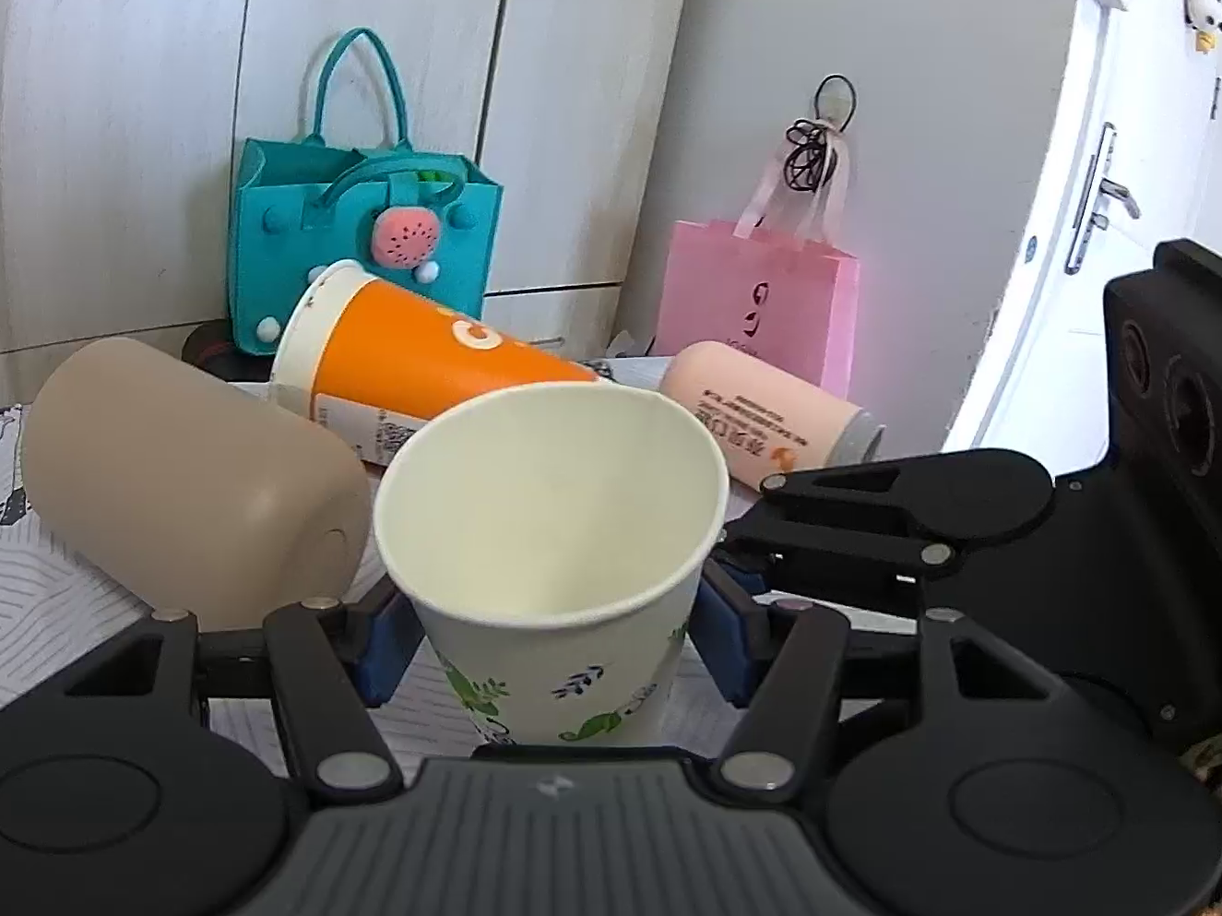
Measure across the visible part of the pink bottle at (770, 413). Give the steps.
Actual size ≈ 5.9 cm
Edges: (739, 480), (789, 374)
Apparent size = √((789 − 739)² + (480 − 374)²) = 117 px
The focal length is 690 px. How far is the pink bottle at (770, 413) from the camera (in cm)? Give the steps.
Depth = focal length × actual size / apparent size = 690 × 5.9 / 117 = 34.8 cm
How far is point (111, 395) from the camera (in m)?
0.179
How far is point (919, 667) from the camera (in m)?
0.079
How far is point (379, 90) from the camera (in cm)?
79.2
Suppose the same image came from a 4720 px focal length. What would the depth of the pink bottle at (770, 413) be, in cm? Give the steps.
Depth = focal length × actual size / apparent size = 4720 × 5.9 / 117 = 238.0 cm
